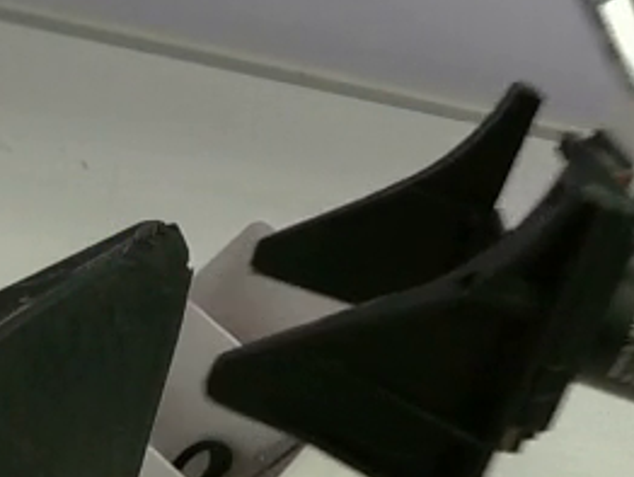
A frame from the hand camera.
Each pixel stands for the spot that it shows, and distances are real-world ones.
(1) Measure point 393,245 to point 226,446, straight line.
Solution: Around 171 mm.
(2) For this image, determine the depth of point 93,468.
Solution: 129 mm, roughly.
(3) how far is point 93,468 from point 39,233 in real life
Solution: 492 mm
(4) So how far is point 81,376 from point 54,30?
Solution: About 685 mm, straight-line.
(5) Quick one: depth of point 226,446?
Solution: Depth: 474 mm.
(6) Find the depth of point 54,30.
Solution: Around 763 mm.
